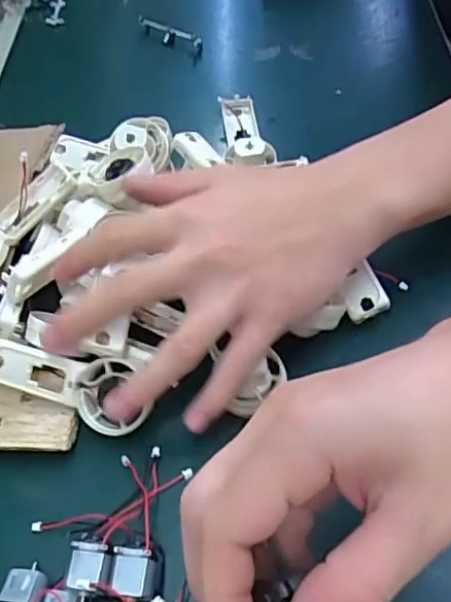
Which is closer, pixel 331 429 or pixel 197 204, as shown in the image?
pixel 331 429

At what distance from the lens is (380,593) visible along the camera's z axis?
176 mm

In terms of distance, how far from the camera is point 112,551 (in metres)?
0.255

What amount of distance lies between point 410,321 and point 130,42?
399mm

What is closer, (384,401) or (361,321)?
(384,401)

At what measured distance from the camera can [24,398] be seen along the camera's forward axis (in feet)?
1.069

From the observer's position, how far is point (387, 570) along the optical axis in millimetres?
177

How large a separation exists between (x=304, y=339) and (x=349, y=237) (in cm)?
6.5

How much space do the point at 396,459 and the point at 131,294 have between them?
163 mm

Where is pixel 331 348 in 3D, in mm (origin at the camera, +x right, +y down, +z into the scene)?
(61, 28, 351)

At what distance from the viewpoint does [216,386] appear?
0.992ft

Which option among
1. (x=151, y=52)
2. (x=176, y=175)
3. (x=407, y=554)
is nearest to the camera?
(x=407, y=554)

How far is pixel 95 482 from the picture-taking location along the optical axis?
306mm

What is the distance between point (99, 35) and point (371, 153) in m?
0.378

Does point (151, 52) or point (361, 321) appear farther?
point (151, 52)

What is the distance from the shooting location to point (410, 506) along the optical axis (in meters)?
0.180

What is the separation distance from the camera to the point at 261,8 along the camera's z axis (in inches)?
23.49

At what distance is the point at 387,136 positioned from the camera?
1.130 ft

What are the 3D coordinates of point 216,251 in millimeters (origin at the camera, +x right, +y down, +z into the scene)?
(-4, -24, 301)

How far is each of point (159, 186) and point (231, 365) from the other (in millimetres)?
117

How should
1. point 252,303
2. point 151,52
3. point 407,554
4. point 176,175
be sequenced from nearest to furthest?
point 407,554 < point 252,303 < point 176,175 < point 151,52

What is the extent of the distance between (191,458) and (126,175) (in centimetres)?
16.6

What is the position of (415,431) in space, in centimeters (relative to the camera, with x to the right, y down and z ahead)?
(5.9, 4.1, 18.6)
